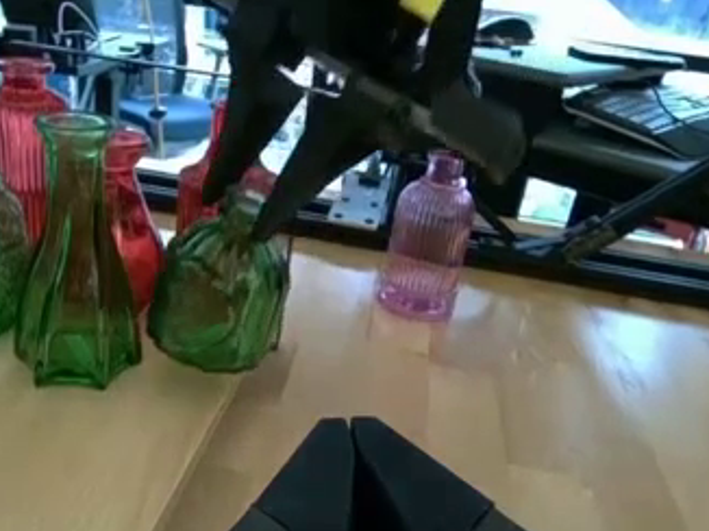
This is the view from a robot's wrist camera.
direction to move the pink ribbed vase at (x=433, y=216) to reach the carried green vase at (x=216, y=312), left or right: left
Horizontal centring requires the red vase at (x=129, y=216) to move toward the right.
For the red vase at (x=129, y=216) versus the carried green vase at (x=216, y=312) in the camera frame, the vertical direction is up.
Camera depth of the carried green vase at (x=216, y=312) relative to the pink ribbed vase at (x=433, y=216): closer.
